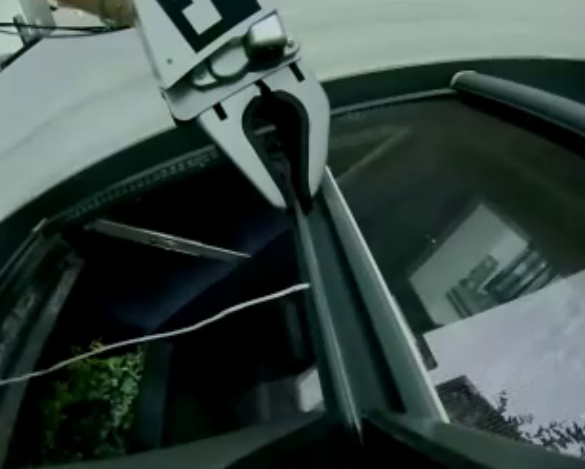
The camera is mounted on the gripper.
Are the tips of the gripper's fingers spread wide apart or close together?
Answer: The fingertips are close together.
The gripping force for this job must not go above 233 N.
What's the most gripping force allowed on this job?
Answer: 233 N
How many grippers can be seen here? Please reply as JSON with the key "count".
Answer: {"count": 1}
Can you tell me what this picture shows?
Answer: A pale gripper with a black-and-white marker is closed around the edge of a dark frame, with shiny dark glass-like panels, a thin white cord and some green leaves around it.
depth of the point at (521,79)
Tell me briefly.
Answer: Depth: 17.2 inches.
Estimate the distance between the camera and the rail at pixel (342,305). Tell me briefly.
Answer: Its depth is about 5.6 inches.
